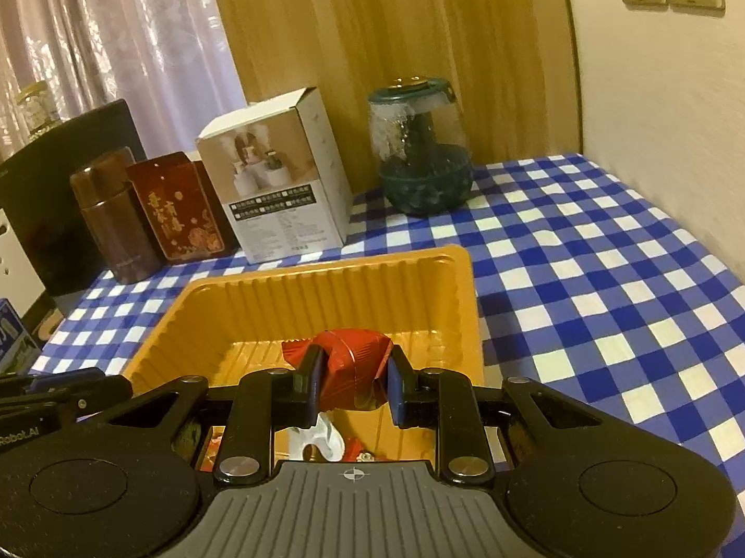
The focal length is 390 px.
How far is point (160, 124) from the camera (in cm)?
134.1
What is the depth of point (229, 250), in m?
0.544
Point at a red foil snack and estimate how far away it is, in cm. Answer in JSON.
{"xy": [354, 363], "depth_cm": 12.8}
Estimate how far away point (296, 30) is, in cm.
46.7
